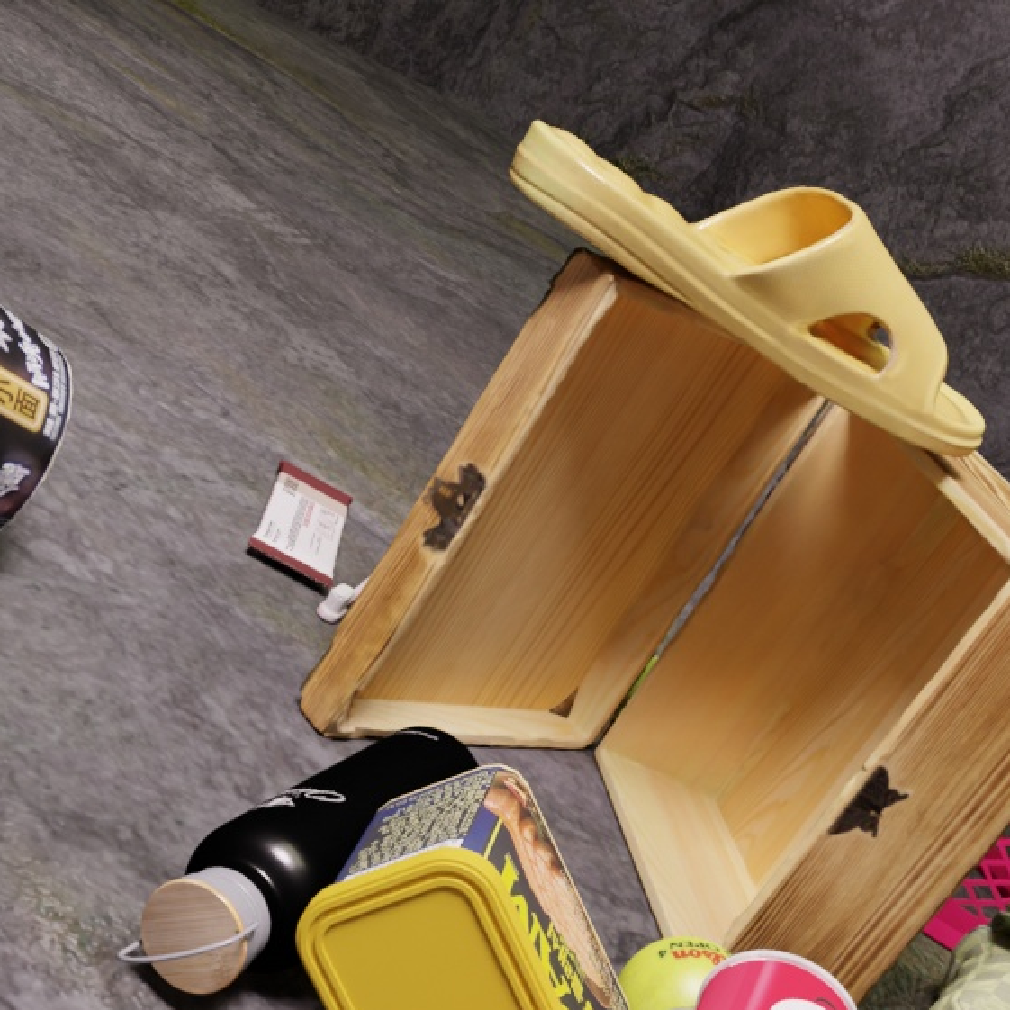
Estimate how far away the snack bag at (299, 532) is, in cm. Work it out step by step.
Edge pixels: (323, 480), (288, 568)
Physical size across the line of sight ≈ 5.9 cm
Size in pixels = sqrt((323 - 288)^2 + (568 - 480)^2) = 95 px
Focal length ≈ 1650 px
Distance = focal length * physical size / size in pixels = 1650 * 5.9 / 95 = 102.5 cm
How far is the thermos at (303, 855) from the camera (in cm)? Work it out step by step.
Edge pixels: (430, 727), (173, 989)
Physical size across the line of sight ≈ 15.0 cm
Size in pixels = sqrt((430 - 173)^2 + (989 - 727)^2) = 367 px
Distance = focal length * physical size / size in pixels = 1650 * 15.0 / 367 = 67.4 cm
